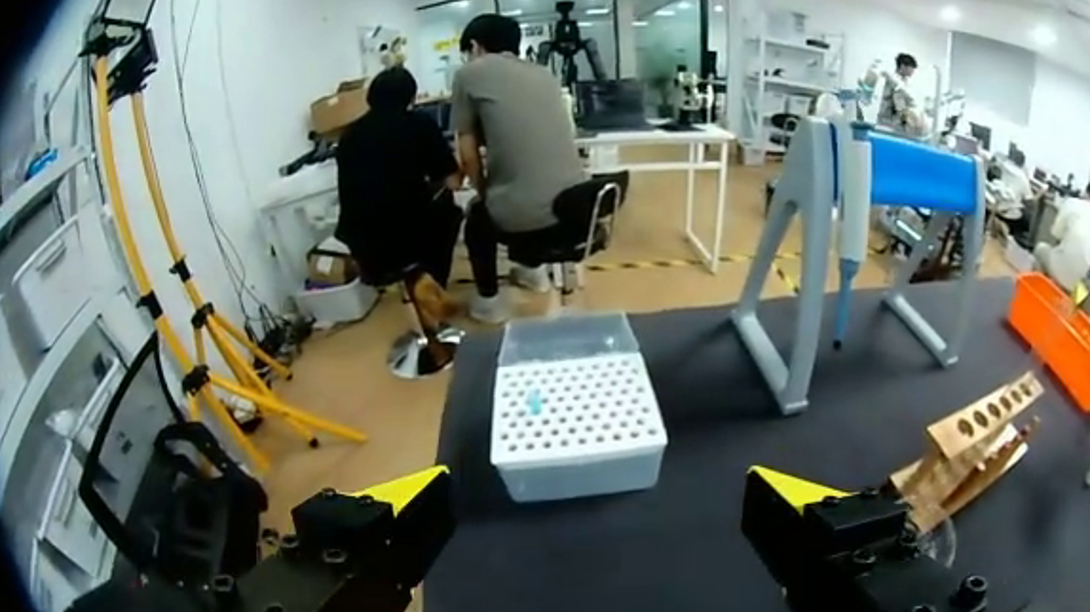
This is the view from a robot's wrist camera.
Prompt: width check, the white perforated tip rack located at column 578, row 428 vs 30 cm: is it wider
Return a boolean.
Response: False

